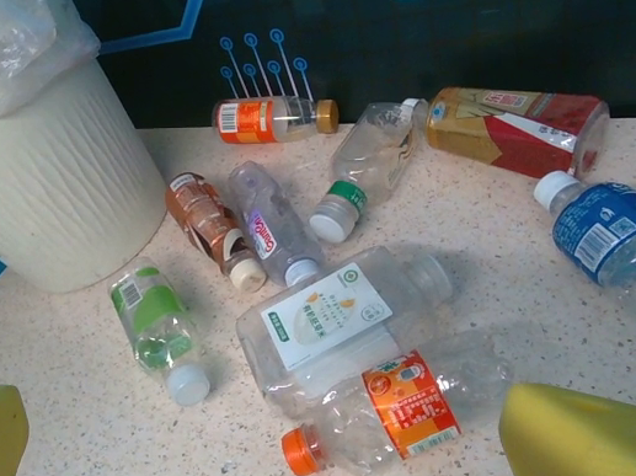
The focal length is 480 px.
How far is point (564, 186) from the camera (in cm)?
36.8
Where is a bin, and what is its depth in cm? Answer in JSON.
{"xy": [19, 188], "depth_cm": 46.3}
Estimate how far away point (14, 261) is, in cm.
54.0
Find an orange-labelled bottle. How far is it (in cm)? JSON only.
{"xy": [272, 118], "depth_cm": 59.4}
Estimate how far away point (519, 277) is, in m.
0.382
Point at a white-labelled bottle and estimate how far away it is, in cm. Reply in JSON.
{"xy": [338, 319], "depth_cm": 35.8}
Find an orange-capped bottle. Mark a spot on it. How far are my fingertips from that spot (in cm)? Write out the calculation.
Where the fingertips would meet: pixel (261, 410), depth ≈ 9.3 cm
Orange-capped bottle: pixel (400, 405), depth ≈ 29.6 cm
Forward = object depth - fingertip depth = 29.6 - 9.3 = 20.3 cm
Right of the fingertips ≈ 8.9 cm
Down from the fingertips ≈ 7.3 cm
Distance = √(forward² + right² + down²) = √(20.3² + 8.9² + 7.3²) = 23.3 cm
